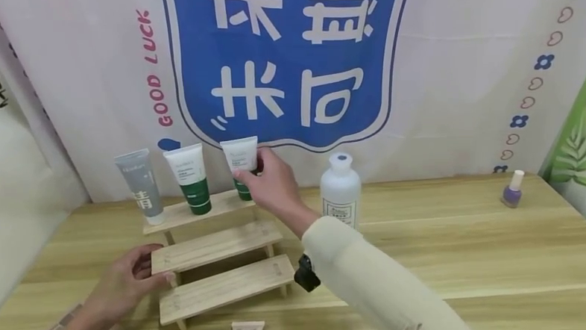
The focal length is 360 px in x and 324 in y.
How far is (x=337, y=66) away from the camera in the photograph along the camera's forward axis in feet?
1.94

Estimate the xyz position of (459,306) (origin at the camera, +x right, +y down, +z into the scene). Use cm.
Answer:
(24.0, 22.4, 54.3)

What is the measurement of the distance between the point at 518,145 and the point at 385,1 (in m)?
0.45

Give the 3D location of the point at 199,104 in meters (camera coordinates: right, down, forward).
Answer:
(-0.168, -0.121, 0.635)

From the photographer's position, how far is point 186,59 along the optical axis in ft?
1.94

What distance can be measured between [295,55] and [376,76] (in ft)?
0.57

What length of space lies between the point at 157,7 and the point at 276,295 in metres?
0.52

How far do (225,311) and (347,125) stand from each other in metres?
0.40

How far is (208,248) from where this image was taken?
56.1 cm

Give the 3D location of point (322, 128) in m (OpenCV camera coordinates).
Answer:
(0.055, -0.077, 0.666)

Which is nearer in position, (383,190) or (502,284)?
(502,284)

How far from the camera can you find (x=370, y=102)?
670mm

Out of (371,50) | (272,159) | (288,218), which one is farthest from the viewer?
(371,50)

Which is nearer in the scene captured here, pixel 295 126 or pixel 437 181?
pixel 295 126

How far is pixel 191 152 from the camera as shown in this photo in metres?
0.52

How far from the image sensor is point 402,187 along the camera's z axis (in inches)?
31.05

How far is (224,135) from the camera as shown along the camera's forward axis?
668 mm

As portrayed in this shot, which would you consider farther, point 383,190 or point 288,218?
point 383,190

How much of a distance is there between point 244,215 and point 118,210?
0.995 feet

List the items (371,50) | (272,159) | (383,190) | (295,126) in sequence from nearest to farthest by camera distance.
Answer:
(272,159) → (371,50) → (295,126) → (383,190)

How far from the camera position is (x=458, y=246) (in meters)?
0.63

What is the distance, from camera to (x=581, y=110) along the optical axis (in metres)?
0.68

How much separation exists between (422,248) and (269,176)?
32.3 cm
